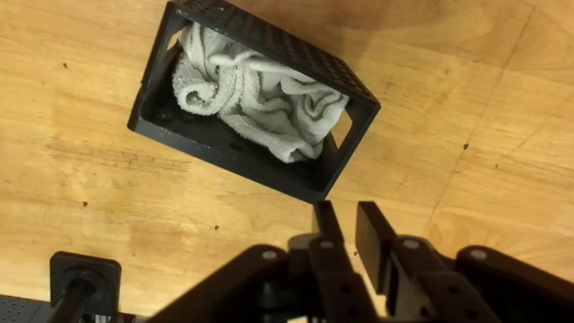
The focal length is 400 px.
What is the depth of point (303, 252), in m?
0.131
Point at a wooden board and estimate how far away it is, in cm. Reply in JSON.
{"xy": [482, 52], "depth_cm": 35.6}
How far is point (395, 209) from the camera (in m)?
0.430
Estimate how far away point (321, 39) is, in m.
0.348
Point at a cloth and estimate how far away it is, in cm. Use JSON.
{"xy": [280, 108], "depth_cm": 29.5}
